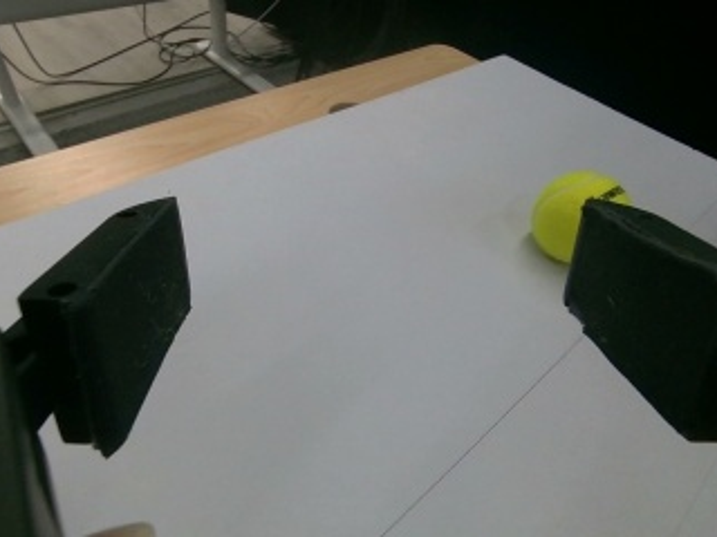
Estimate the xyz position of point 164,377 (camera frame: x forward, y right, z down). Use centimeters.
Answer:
(25.9, -10.5, 5.9)

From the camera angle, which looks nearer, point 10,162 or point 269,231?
point 269,231

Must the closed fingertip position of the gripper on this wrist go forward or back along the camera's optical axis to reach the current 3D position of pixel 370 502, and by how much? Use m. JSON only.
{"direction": "forward", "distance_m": 0.120}

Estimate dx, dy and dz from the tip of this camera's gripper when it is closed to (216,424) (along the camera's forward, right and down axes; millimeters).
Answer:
(136, -74, 83)

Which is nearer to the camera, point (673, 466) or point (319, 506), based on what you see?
point (319, 506)

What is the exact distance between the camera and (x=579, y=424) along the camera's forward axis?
0.900 ft

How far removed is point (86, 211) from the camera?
34.1 centimetres

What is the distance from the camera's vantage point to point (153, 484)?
22.0 centimetres

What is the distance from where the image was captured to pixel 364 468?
0.239 meters

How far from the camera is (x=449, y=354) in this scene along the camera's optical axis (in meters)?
0.294

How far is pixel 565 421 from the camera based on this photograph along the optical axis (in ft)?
0.898

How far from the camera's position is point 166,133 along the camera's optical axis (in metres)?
0.459

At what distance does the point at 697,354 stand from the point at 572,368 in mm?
248

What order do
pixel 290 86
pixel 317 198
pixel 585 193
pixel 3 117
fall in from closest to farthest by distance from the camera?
pixel 585 193, pixel 317 198, pixel 290 86, pixel 3 117

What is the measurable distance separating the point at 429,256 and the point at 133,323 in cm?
28.7

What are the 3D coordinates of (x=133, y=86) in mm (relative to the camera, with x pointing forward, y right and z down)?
(1834, -864, -700)

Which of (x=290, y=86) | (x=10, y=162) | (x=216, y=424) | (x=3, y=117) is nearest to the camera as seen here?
(x=216, y=424)

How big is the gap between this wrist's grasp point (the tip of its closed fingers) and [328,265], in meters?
0.226

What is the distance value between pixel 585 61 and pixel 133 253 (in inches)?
52.25

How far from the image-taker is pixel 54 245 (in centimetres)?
31.5

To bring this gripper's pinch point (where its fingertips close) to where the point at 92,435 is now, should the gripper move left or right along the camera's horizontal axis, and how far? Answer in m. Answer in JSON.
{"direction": "left", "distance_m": 0.043}

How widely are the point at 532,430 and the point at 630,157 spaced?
35.4cm

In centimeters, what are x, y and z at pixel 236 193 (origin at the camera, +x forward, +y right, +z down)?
(37.4, -9.5, -5.8)

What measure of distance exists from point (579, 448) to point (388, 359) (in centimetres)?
11.3

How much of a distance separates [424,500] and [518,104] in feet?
1.495

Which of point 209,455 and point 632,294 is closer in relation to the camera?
point 632,294

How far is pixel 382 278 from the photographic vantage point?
330mm
